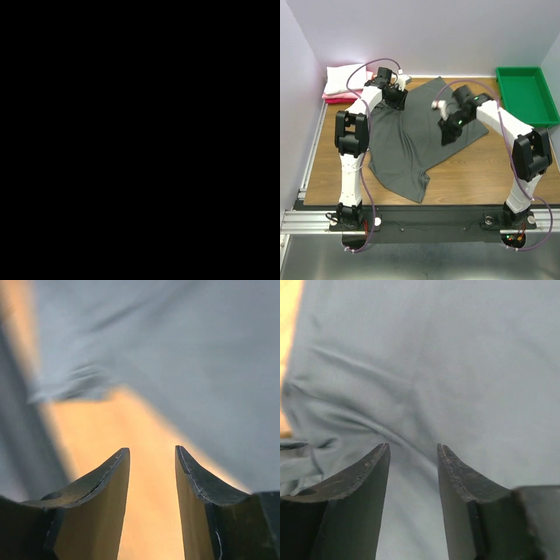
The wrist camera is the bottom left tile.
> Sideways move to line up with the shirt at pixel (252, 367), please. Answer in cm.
right: 9.1 cm
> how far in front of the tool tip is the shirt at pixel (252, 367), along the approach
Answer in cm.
9.1 cm
